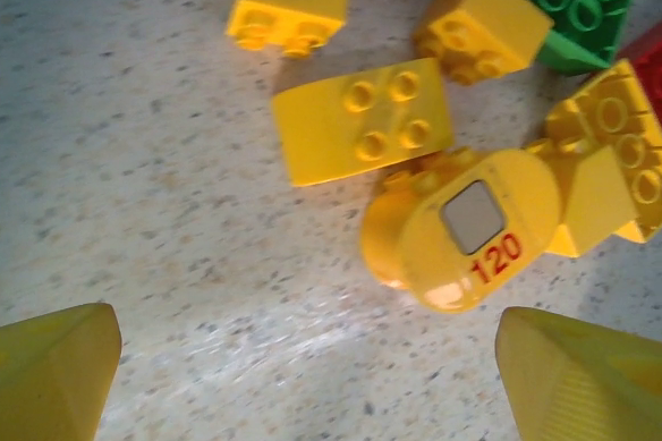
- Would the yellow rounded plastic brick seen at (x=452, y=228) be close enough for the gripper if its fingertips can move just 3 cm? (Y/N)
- N
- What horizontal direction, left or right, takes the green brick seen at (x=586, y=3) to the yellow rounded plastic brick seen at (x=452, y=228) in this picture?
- left
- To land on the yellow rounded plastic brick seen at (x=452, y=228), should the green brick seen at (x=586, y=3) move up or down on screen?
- down
